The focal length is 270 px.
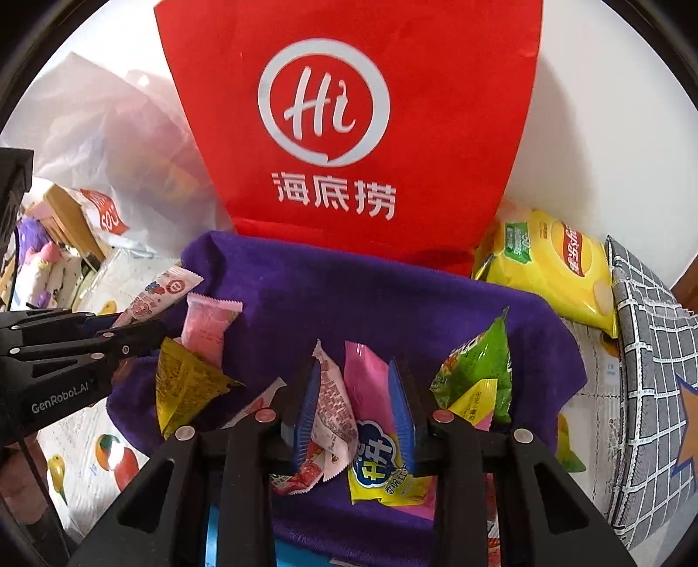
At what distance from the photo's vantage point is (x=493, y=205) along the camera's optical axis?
0.141 metres

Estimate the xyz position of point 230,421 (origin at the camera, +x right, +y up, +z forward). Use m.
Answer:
(-0.094, -0.094, 0.172)

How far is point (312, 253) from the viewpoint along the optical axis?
220mm

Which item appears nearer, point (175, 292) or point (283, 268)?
point (175, 292)

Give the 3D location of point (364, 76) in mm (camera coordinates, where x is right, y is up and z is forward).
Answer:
(5, 112, 102)

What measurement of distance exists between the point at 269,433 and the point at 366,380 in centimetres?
6.7

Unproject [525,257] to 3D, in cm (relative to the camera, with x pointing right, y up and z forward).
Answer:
(14.4, 3.3, 19.3)

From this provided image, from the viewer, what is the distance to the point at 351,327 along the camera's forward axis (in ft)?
0.698

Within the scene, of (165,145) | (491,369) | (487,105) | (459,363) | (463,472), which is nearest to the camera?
(463,472)

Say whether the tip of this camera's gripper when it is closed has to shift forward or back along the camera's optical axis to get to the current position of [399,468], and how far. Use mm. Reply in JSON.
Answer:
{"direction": "back", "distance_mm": 25}

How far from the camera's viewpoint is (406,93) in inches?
4.11

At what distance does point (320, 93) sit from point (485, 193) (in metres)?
0.110

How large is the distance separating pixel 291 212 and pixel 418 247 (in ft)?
0.340

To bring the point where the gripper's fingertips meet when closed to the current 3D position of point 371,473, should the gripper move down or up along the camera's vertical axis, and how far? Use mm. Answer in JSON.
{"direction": "down", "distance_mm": 51}

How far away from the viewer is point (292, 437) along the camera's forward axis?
0.070 m

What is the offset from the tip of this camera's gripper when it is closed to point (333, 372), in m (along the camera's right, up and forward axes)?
(-0.013, -0.007, 0.022)

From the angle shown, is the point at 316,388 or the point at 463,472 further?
the point at 316,388

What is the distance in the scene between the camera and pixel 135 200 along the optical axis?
0.601 feet

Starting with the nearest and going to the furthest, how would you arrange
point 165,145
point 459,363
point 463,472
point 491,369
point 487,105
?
point 463,472
point 487,105
point 491,369
point 459,363
point 165,145

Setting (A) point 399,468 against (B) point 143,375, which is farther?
(B) point 143,375

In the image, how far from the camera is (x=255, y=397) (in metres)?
0.185

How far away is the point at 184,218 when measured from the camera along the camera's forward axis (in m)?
0.230

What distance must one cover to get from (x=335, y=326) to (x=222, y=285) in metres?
0.124

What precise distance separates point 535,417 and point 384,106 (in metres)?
0.217

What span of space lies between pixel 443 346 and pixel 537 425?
0.097m

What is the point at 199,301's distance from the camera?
21.1 cm

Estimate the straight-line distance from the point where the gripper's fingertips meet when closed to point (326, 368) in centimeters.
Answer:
3.0
